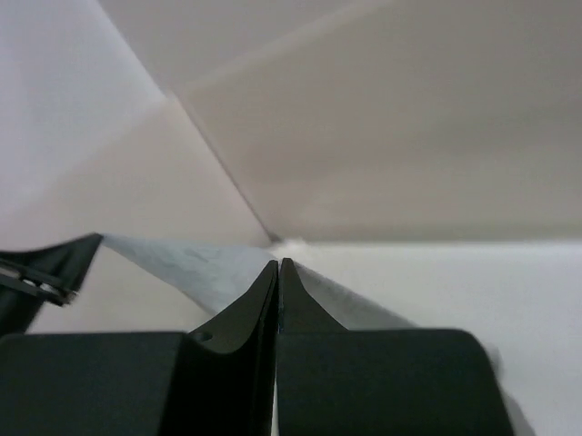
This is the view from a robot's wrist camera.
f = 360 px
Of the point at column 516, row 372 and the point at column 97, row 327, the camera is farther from the point at column 97, row 327.
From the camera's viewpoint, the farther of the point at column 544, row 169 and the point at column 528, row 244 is the point at column 528, row 244.
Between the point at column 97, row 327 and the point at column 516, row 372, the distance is 85.0 cm.
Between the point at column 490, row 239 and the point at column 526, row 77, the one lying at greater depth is the point at column 490, row 239.
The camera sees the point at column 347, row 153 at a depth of 83.0 cm.
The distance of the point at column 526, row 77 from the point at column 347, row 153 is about 37.2 cm.
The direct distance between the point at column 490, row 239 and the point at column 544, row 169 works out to 20.9 cm.
